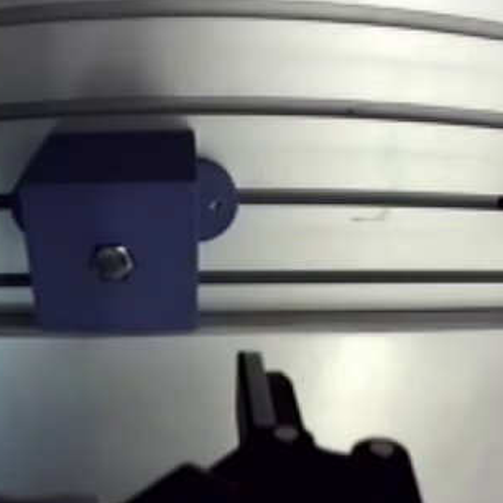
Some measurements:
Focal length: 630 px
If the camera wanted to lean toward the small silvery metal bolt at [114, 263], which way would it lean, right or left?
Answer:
left
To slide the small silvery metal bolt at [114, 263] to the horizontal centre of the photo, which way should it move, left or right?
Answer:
right
